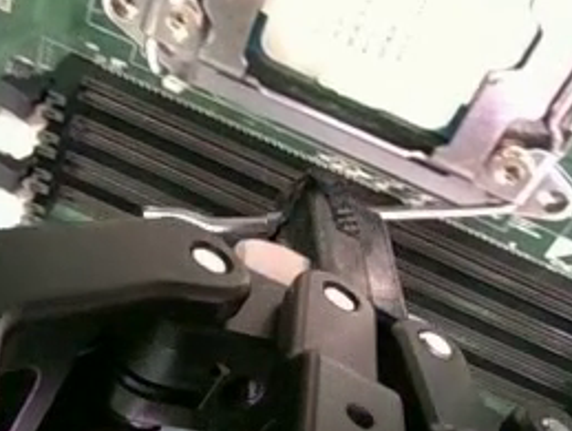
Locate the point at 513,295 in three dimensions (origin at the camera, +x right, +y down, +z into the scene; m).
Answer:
(0.051, 0.018, 0.197)

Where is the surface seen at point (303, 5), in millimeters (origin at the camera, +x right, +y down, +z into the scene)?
(3, -37, 161)

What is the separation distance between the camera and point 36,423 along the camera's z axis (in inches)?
3.98

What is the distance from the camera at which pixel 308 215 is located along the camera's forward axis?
0.507ft

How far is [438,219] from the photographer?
0.625 feet

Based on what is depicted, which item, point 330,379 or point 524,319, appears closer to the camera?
point 330,379

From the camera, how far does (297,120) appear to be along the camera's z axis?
0.600 feet

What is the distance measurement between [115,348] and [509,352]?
12.3 centimetres

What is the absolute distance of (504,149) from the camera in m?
0.171

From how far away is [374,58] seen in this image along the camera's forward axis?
164 mm

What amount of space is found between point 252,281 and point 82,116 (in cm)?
8.1

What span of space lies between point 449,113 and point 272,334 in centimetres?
6.9

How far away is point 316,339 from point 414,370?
1.8 centimetres

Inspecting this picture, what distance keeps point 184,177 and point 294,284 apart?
0.079 meters

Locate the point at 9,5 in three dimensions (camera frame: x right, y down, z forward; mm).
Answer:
(-58, -43, 185)

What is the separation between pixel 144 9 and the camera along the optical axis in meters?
0.175

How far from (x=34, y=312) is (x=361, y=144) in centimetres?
10.5

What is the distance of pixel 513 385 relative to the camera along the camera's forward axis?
0.212 m

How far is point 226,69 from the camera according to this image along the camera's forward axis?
0.573 ft
